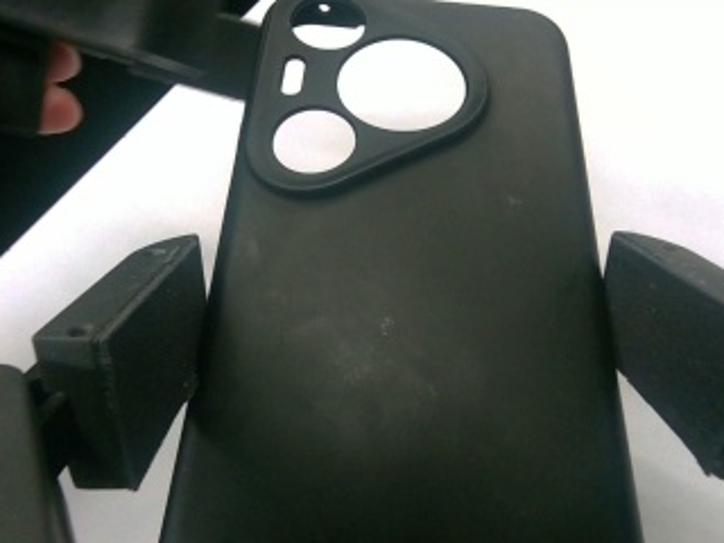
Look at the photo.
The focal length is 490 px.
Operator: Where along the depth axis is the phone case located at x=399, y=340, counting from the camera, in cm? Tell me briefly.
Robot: The distance between the lens and the phone case located at x=399, y=340 is 7.9 cm.
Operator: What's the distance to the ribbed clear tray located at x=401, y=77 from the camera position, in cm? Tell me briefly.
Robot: I don't see the ribbed clear tray anywhere in the frame.
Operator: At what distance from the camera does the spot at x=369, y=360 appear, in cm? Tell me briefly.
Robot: The spot at x=369, y=360 lies at roughly 7.8 cm from the camera.
